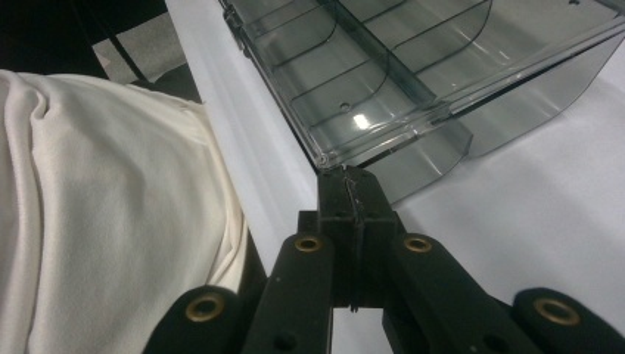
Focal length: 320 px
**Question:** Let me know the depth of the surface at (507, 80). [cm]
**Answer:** Estimated at 10.9 cm.

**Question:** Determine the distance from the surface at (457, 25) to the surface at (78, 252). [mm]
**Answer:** About 240 mm.

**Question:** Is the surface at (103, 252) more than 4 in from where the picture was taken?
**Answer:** Yep.

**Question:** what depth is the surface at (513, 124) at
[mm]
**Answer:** 131 mm or so.

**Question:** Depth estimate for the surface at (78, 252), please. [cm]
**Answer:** Roughly 15.8 cm from the viewpoint.

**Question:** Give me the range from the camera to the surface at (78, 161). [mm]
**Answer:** About 179 mm from the camera.

